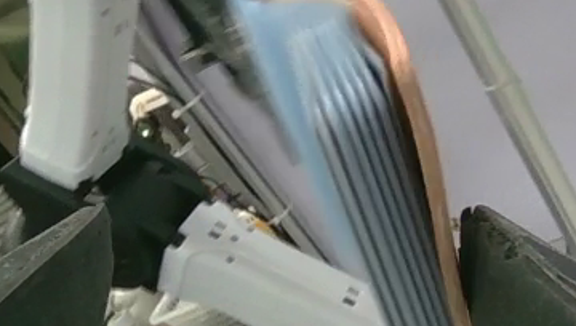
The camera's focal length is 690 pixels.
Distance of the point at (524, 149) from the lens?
512 mm

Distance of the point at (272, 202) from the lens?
840 mm

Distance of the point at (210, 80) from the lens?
805 mm

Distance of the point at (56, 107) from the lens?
450 mm

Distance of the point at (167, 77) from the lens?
802 mm

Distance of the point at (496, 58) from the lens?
491 mm

